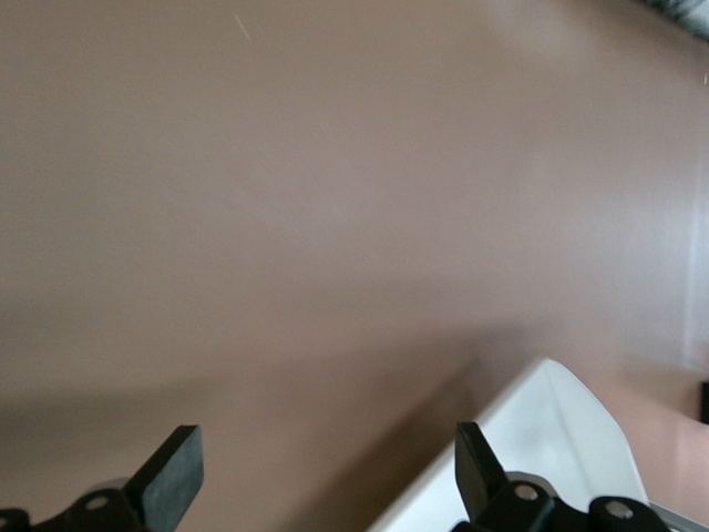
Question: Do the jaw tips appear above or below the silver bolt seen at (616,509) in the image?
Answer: above

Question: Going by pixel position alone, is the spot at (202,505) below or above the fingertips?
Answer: below

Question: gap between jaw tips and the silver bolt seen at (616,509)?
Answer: ~9.7 cm

